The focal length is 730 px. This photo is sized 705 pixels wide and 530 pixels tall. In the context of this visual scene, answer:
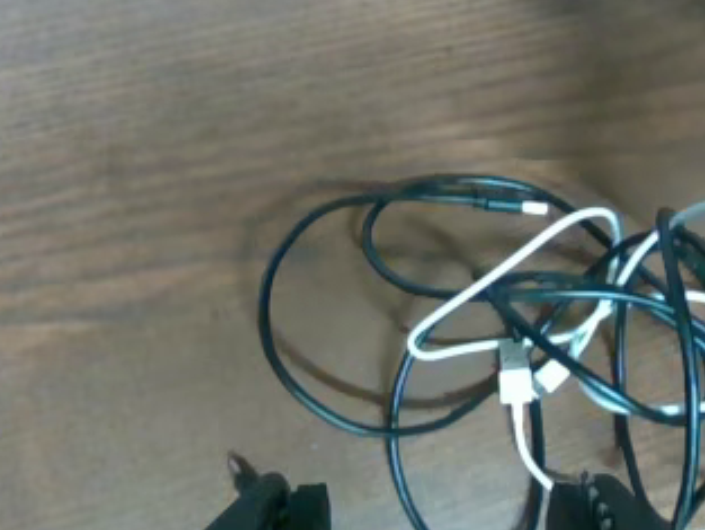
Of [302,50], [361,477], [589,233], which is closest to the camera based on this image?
[361,477]

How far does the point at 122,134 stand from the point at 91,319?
9.2 centimetres

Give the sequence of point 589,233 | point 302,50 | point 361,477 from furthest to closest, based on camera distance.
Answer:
point 302,50 → point 589,233 → point 361,477

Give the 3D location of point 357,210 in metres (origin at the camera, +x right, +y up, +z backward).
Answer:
(0.003, 0.026, -0.357)

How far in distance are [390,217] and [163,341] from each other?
118mm

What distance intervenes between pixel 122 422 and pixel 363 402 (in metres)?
0.104

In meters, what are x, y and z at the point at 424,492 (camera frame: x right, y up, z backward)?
(0.032, -0.099, -0.317)

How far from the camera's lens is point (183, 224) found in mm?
356

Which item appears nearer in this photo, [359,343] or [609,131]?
[359,343]

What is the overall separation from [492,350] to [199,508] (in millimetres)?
144

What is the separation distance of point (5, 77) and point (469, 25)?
23.5cm

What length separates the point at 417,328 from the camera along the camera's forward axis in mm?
332

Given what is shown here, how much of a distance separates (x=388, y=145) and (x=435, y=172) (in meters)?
0.027

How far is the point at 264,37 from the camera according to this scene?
38.6cm

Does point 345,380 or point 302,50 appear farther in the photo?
point 302,50

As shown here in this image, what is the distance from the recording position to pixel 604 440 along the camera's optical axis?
32.1cm

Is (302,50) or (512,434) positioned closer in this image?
(512,434)

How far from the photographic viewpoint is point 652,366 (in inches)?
13.01

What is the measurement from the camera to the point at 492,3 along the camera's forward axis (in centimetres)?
39.0

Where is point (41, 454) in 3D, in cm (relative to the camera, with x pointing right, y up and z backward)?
(-13.0, -8.0, -32.6)

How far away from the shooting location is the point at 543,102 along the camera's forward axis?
37.2cm

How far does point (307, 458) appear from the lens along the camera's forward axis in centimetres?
32.3

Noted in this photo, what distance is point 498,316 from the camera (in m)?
0.337
